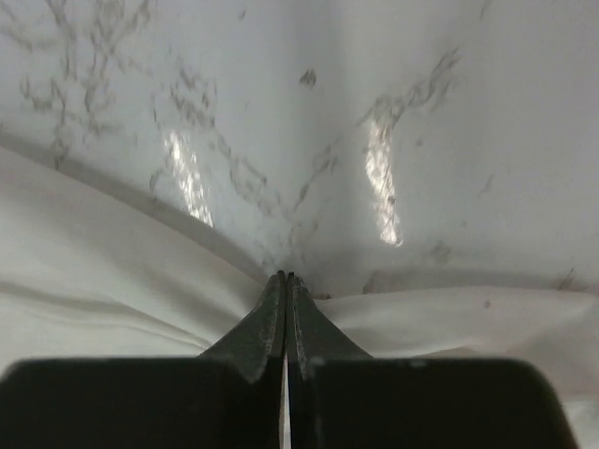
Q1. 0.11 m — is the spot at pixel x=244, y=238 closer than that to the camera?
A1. No.

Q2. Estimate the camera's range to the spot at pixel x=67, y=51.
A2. Around 0.126 m.

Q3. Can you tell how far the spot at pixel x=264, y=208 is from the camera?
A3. Around 0.142 m.

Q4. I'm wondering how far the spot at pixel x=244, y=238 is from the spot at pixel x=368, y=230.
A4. Around 0.045 m.

